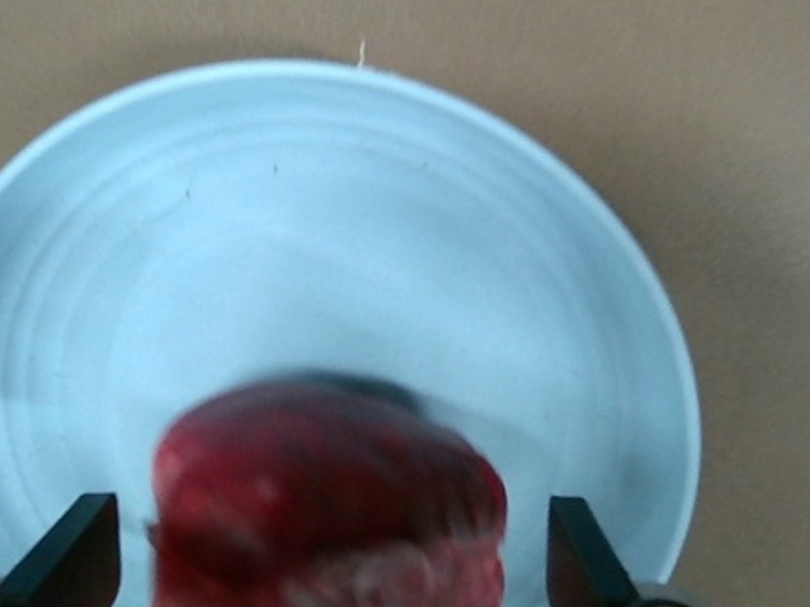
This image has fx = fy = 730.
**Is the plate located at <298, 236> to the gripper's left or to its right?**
Left

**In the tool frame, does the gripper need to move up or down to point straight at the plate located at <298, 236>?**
Up

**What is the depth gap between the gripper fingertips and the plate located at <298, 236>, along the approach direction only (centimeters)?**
About 2.9cm

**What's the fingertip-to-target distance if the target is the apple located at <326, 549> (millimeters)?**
About 28mm

